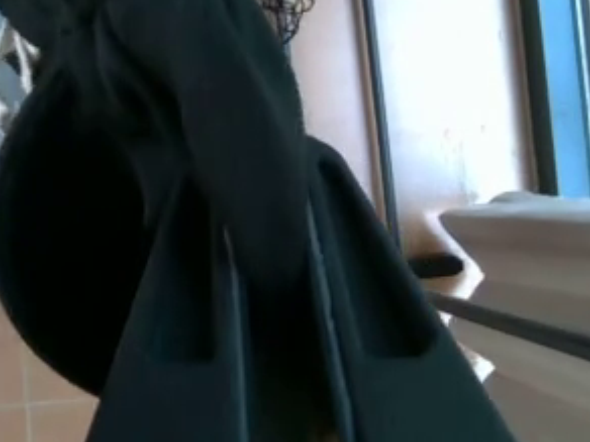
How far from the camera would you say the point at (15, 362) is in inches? Depth: 44.8 inches.
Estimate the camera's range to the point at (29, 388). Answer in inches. It's about 44.9 inches away.
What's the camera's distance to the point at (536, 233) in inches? About 41.7 inches from the camera.
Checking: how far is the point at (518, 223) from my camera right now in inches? Approximately 43.5 inches.
